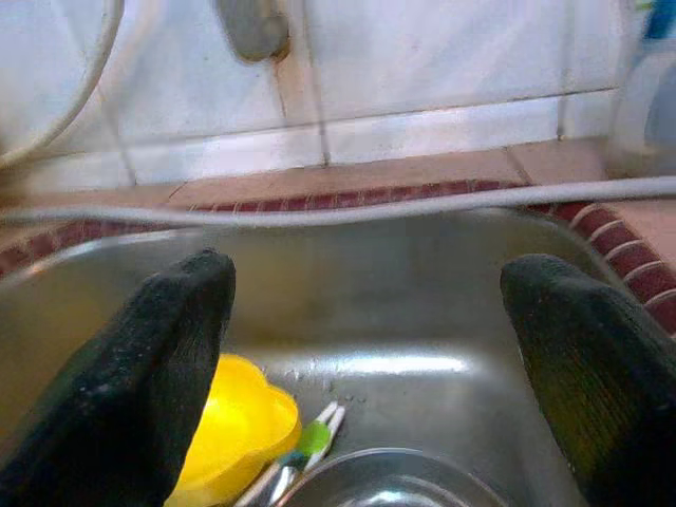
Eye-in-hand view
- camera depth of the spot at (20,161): 16 inches
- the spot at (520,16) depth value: 12 inches
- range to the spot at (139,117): 15 inches
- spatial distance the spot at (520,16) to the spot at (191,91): 11 inches
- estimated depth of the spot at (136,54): 14 inches
